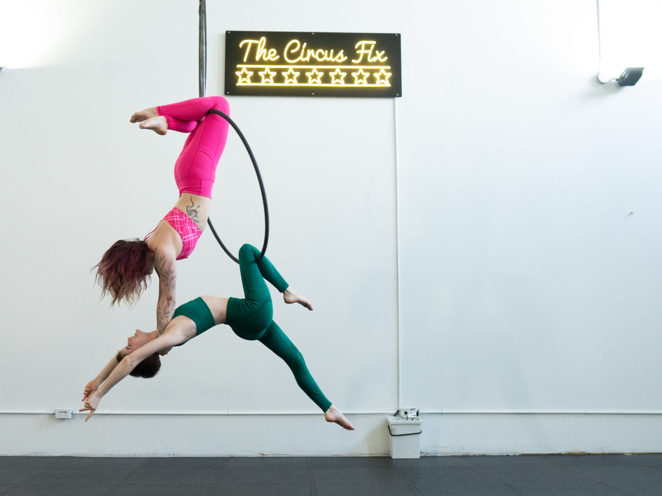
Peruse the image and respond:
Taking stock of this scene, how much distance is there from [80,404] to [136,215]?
1.73 metres

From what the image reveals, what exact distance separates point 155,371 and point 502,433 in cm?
322

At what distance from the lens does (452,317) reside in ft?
15.2

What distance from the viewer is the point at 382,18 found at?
4.87m

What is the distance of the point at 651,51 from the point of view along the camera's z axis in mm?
4871

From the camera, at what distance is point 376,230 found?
15.4 ft

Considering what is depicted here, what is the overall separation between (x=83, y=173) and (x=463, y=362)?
3879mm

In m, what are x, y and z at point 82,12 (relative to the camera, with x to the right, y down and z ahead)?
(-2.34, -2.23, 4.84)

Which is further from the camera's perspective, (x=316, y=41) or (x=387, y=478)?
(x=316, y=41)

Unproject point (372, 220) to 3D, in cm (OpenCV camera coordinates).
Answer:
(39, -25, 469)

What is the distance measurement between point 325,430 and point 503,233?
7.99 ft

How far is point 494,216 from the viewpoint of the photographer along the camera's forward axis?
473 cm

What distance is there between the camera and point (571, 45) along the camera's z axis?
4874 mm

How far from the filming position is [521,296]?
467cm

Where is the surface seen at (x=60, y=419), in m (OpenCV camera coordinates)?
(-2.34, 1.49, 4.45)

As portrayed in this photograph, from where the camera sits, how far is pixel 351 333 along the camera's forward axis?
4.59m

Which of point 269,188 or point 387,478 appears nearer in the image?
point 387,478

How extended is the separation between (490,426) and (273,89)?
3.70 m

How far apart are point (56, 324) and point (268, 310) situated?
2.84 meters

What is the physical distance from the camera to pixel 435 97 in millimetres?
4816
